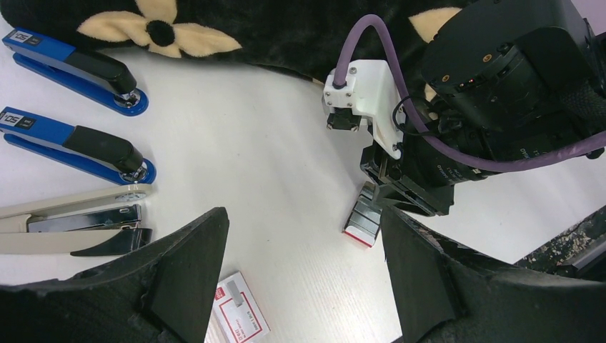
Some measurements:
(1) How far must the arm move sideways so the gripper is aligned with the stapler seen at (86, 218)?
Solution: Probably 21.2 cm to the left.
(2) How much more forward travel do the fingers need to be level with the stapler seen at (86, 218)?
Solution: About 7.4 cm along the axis.
